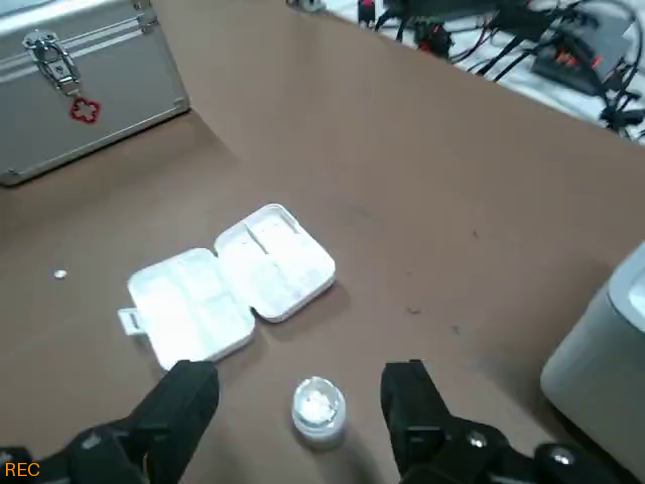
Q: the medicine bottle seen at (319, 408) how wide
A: 3.2 centimetres, roughly.
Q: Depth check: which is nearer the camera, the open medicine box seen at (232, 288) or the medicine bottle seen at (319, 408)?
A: That's the medicine bottle.
